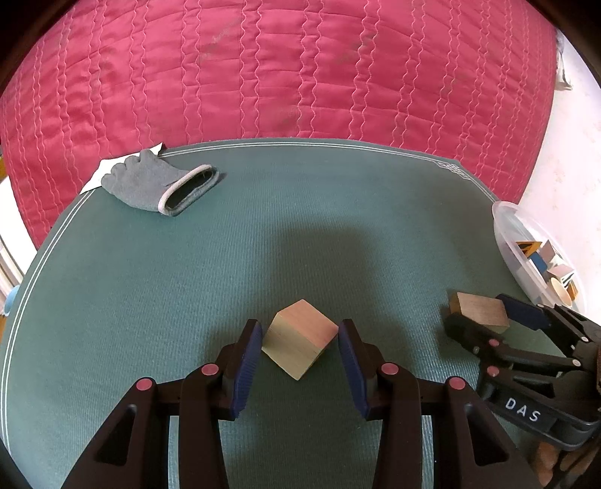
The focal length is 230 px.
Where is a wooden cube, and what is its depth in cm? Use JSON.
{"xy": [301, 339], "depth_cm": 11.1}
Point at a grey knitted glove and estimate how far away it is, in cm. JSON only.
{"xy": [150, 181], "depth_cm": 21.6}
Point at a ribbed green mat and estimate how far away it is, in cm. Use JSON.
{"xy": [301, 207], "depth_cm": 22.4}
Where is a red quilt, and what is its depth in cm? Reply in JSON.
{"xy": [301, 75], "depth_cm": 29.6}
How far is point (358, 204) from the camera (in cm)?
23.6
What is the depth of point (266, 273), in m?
0.166
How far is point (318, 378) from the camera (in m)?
0.118
